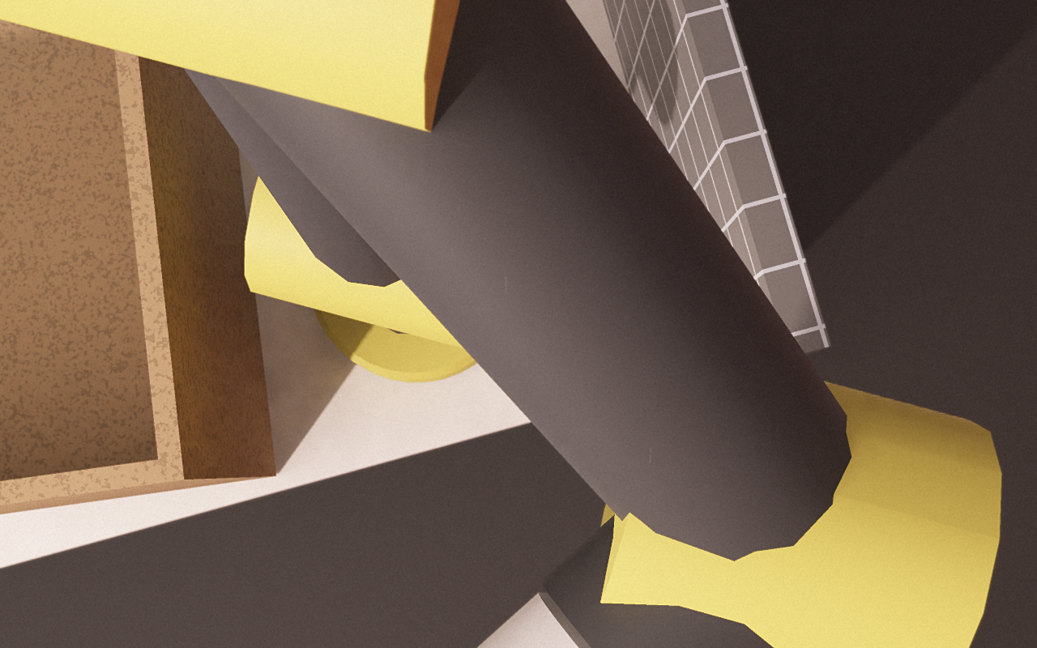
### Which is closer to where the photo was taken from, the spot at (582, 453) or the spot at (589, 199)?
The spot at (589, 199).

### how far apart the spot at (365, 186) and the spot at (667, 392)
95 millimetres.

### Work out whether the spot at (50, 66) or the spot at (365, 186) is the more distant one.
The spot at (50, 66).

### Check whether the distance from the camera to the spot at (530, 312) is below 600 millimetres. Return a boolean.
True

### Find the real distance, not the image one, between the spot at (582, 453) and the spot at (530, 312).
58 millimetres.

